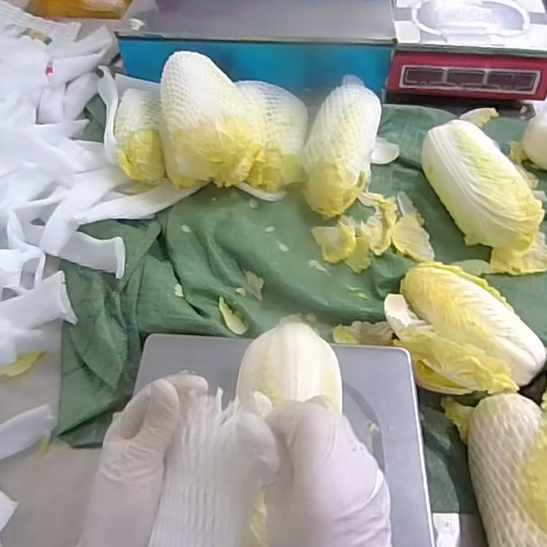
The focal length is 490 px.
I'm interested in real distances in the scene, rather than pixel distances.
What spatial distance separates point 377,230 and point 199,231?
0.27m

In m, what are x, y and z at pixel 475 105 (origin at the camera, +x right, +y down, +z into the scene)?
(0.394, -0.331, 0.957)

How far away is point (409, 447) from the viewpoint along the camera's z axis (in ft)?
1.62

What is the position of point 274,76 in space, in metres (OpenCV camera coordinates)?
(0.001, -0.363, 0.873)

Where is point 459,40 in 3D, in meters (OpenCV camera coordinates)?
(0.347, -0.438, 0.902)

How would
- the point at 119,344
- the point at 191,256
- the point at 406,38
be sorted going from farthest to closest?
the point at 406,38 → the point at 191,256 → the point at 119,344

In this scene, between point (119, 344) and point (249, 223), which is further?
point (249, 223)

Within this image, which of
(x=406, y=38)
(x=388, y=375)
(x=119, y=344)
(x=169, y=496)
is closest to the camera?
(x=169, y=496)

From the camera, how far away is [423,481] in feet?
1.57

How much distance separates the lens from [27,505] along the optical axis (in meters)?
0.56

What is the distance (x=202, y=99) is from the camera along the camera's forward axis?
0.69m

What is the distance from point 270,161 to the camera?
0.78m

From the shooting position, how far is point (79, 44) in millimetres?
1088

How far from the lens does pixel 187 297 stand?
0.66 metres

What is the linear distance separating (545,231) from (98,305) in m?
0.67

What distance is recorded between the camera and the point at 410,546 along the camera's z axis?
458 millimetres

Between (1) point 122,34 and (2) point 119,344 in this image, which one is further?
(1) point 122,34

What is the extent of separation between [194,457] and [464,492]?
39.9 cm

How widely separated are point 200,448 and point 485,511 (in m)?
0.38

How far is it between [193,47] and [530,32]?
62.9cm

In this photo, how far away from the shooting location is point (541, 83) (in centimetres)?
90.8

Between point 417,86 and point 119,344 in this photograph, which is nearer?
point 119,344

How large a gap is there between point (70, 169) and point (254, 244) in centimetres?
31.7
